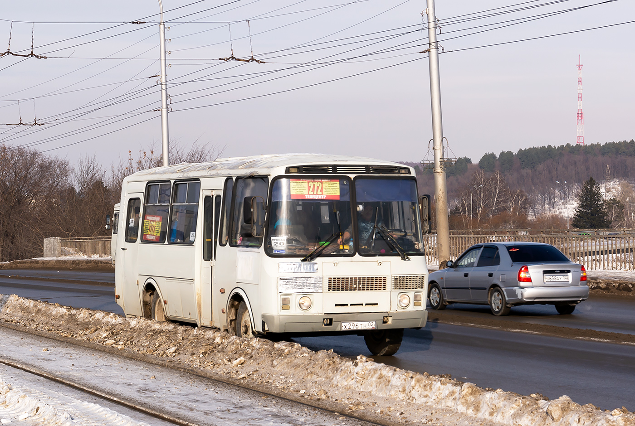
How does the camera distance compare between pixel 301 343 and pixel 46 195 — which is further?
pixel 46 195

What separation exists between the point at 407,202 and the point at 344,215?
100 centimetres

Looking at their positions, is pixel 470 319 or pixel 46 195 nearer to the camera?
pixel 470 319

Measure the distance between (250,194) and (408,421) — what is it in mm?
4802

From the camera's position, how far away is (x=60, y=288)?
85.2ft

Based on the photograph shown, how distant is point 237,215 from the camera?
10.9 m

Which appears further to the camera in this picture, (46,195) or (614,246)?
(46,195)

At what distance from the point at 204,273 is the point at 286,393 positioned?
402cm

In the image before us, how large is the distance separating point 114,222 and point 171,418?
436 inches

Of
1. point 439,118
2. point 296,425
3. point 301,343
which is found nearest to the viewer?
point 296,425

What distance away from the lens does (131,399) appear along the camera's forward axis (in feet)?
25.4

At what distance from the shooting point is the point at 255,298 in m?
10.1

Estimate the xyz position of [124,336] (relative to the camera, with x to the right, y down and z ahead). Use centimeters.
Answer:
(-307, 196, 1237)

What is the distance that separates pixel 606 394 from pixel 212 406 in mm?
4022

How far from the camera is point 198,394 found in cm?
794

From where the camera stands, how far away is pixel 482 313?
16891 millimetres

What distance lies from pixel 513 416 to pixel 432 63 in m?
19.7

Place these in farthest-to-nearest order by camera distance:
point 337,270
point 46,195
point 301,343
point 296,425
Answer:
point 46,195
point 301,343
point 337,270
point 296,425

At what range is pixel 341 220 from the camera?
1016cm

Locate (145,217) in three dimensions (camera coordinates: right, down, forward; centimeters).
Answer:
(-303, 8, 1370)

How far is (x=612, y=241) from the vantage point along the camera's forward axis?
25812 mm

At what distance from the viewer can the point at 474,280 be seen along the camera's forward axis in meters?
16.8

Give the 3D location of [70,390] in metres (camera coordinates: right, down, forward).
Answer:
(-2.60, 1.88, 8.18)
